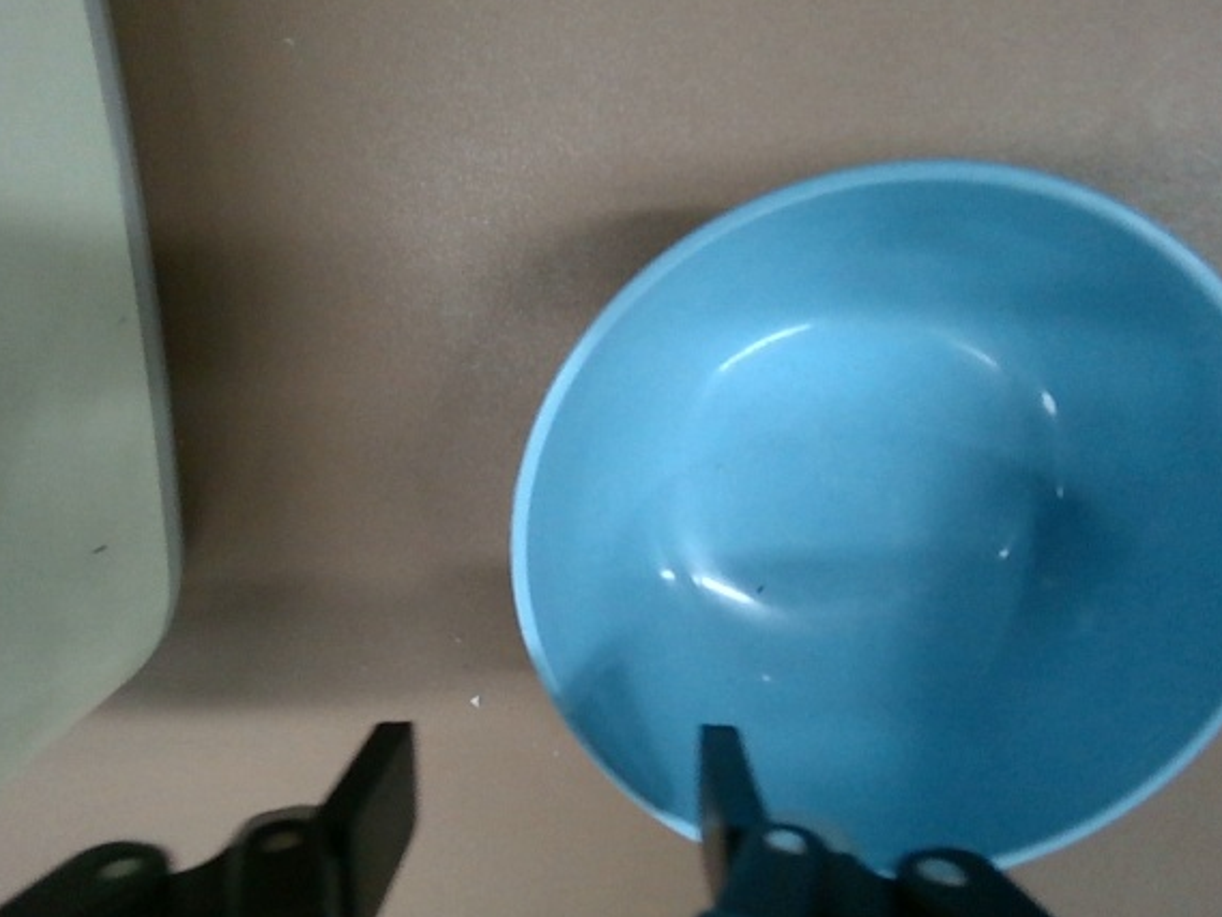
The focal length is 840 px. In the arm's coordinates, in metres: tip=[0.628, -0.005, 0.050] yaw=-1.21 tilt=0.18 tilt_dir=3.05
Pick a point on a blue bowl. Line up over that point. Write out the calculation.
Blue bowl: at (903, 479)
Spot straight below the gripper: (579, 683)
Error right in the image ≈ 0.073 m
Error up in the image ≈ 0.056 m
Image right, in the arm's axes = (cos(yaw), sin(yaw)) = (cos(-1.21), sin(-1.21)) = (0.353, -0.936)
Image up, in the arm's axes = (-sin(yaw), cos(yaw)) = (0.936, 0.353)
Move = error right × image right + error up × image up = 0.073 × (0.353, -0.936) + 0.056 × (0.936, 0.353) = (0.078, -0.049) m
Goal = tip + move = (0.628, -0.005) + (0.078, -0.049) = (0.706, -0.054) m
Distance to move = √(0.078² + (-0.049)²) = 0.092 m
Lined up before moving (within 0.02 m)? 0.092 ≥ 0.02, so no
